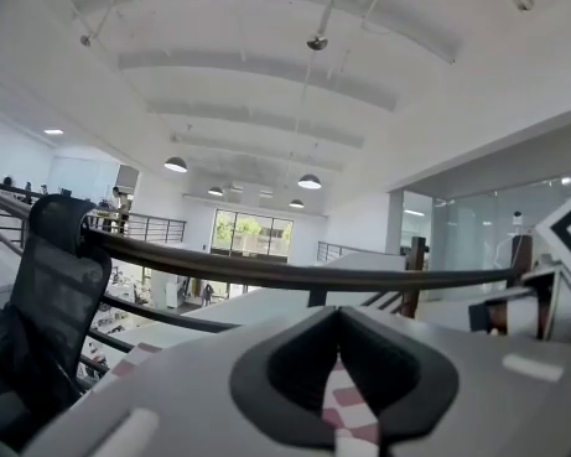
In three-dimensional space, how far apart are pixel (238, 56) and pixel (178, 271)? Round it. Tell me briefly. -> 11 ft
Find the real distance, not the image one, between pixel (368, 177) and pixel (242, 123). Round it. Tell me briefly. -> About 10 ft apart.
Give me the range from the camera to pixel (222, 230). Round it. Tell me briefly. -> Pixel (222, 230) sits about 18 ft away.
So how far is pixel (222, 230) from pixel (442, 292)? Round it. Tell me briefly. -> It's about 19 ft.
